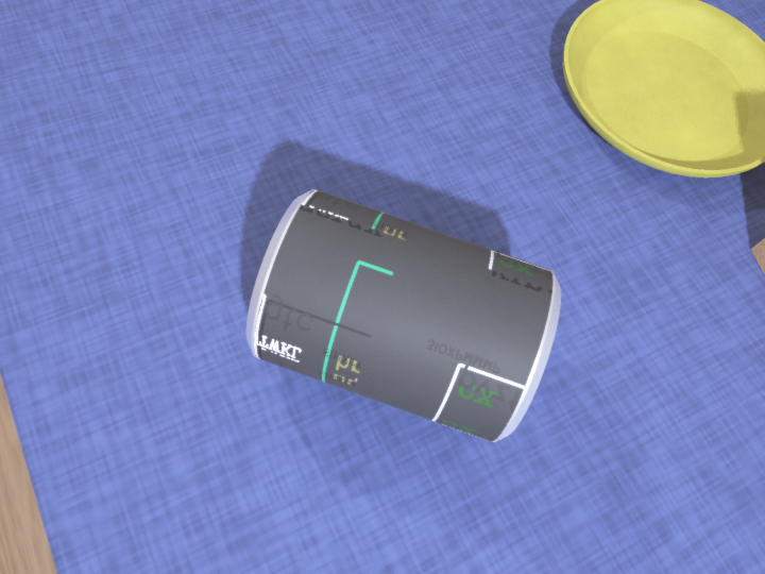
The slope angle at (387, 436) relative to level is 0°.
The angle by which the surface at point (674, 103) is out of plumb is 90°.
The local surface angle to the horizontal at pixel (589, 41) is 25°.
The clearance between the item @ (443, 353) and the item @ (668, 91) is 112 millimeters.
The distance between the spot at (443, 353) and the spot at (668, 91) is 254 millimeters.
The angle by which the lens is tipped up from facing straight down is 26°.
